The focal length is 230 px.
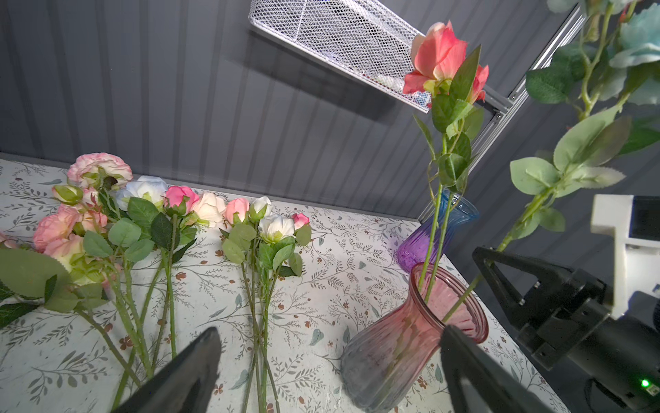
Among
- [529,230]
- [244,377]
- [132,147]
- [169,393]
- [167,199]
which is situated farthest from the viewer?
[132,147]

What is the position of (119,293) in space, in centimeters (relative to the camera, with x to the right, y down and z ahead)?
(-28.9, 11.1, 31.5)

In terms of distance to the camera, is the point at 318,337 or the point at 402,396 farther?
the point at 318,337

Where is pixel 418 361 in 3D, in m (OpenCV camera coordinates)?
(0.109, 0.178, 0.286)

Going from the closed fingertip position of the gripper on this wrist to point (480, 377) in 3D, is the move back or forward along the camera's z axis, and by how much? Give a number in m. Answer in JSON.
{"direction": "back", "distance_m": 0.024}

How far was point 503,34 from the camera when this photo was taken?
597 millimetres

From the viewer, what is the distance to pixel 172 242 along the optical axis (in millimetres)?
394

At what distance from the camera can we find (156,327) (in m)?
0.320

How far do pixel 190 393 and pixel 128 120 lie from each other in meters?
0.585

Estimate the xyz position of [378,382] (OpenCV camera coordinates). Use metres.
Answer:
(0.065, 0.222, 0.313)

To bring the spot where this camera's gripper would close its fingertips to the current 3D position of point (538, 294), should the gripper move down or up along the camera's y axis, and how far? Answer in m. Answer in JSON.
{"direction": "down", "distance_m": 0.025}

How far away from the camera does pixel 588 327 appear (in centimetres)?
17.6

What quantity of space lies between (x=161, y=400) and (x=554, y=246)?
841mm

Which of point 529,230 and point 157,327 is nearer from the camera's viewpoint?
point 529,230

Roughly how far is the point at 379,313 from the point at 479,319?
25.1 centimetres

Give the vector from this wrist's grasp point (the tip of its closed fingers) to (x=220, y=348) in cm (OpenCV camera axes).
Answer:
(-4.5, 0.4, 0.1)

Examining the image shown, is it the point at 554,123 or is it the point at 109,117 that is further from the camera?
the point at 554,123

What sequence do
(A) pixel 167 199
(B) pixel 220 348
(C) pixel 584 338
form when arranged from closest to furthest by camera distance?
(B) pixel 220 348 → (C) pixel 584 338 → (A) pixel 167 199

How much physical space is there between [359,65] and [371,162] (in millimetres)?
301

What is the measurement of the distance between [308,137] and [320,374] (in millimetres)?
489

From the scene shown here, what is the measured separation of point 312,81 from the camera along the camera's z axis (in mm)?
532

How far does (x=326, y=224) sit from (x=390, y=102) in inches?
14.03

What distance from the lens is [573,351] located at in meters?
0.194

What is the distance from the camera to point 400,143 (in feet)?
2.348

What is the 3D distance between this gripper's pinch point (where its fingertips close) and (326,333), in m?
0.360

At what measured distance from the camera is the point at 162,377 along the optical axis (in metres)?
0.068

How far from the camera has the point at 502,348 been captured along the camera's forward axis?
570 mm
